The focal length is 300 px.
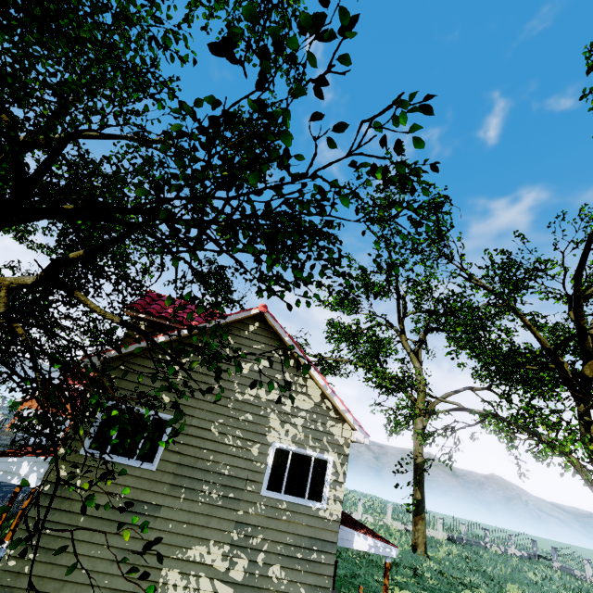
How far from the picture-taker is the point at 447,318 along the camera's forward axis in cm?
2825

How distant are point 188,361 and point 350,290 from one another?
23.5ft

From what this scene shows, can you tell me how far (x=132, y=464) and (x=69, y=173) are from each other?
9.04 meters

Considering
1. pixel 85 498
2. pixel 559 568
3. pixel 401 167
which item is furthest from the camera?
pixel 559 568

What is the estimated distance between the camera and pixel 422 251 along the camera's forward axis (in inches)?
667

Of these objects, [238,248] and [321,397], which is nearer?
[238,248]

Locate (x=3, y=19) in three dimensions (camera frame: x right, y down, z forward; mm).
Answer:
(-4493, -4238, 4543)

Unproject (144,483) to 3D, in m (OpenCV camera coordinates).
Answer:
(-4.09, 5.01, 7.95)

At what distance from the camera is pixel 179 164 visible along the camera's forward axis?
8.48ft

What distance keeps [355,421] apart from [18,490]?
37.0 ft

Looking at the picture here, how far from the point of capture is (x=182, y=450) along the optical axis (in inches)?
332

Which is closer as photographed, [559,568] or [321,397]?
[321,397]

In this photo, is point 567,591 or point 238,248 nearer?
point 238,248

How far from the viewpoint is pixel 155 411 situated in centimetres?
611

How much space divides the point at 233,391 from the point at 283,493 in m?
3.28

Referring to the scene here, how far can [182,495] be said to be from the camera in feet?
26.4

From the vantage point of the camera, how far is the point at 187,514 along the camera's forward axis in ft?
26.0

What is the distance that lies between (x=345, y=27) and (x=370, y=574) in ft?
78.5

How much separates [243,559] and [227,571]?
44 centimetres

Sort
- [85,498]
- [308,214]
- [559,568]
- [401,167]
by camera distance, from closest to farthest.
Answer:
[401,167] < [308,214] < [85,498] < [559,568]

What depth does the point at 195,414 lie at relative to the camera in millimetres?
8875

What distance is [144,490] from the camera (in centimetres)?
789

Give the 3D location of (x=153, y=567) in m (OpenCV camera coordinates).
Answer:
(-3.55, 6.72, 7.36)
